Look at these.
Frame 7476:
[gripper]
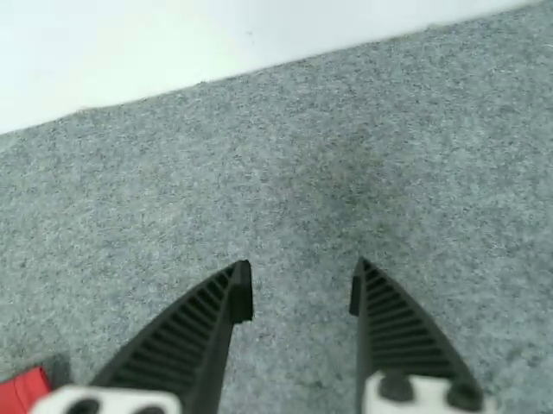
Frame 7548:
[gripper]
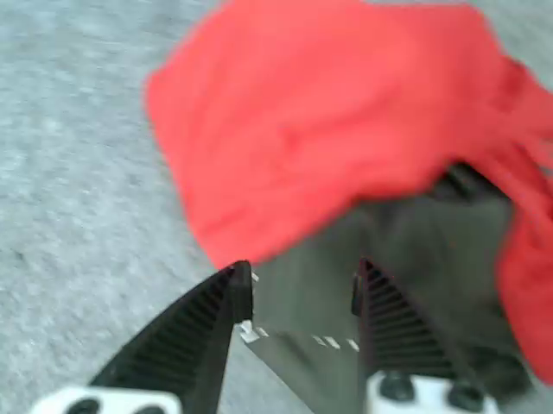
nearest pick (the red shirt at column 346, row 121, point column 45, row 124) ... The red shirt at column 346, row 121
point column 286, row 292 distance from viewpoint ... 20.0 centimetres
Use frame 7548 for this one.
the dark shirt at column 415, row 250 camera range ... 18.6 centimetres
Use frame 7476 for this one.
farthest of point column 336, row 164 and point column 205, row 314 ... Point column 336, row 164
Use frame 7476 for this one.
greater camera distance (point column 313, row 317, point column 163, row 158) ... Point column 163, row 158
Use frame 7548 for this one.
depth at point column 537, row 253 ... 19.4 centimetres
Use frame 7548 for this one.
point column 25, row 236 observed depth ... 23.3 centimetres
